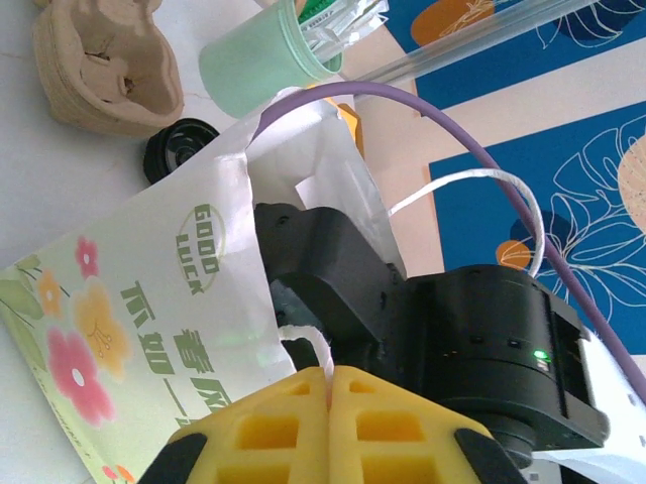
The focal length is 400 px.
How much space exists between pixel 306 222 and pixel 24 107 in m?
0.317

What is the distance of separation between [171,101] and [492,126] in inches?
26.13

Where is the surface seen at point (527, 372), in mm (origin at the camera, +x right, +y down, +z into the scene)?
(81, 52, 156)

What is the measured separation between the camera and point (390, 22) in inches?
30.89

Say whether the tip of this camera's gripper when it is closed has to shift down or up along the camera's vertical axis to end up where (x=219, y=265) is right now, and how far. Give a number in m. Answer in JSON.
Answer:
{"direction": "up", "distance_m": 0.026}

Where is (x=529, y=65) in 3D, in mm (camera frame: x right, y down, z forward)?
(407, -349, 778)

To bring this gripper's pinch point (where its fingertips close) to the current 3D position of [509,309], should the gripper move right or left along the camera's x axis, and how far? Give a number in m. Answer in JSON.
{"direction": "right", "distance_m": 0.080}

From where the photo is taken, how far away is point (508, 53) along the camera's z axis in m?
0.803

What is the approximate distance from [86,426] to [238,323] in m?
0.196

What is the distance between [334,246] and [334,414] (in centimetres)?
8.6

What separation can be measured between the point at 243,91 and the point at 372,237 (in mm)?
348

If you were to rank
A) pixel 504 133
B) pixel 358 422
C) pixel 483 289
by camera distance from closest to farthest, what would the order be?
1. pixel 358 422
2. pixel 483 289
3. pixel 504 133

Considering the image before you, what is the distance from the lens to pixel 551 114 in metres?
0.748

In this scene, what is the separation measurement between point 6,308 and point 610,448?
1.180 feet

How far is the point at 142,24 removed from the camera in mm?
357

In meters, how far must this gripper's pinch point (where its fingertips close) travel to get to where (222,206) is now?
0.071

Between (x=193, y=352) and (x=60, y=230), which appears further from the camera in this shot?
(x=60, y=230)

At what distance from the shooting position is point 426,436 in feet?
0.207

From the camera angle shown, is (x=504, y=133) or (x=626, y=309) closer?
(x=626, y=309)

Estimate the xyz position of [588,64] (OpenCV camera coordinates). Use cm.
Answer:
(48.8, -32.7, 72.3)

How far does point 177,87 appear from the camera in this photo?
36.9 cm

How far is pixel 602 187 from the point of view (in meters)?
0.691

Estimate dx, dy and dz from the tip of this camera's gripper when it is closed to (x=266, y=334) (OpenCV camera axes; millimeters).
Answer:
(-22, -2, 47)

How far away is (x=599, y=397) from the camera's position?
179 millimetres

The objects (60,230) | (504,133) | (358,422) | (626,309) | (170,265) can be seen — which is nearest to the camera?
(358,422)

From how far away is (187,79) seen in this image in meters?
0.491
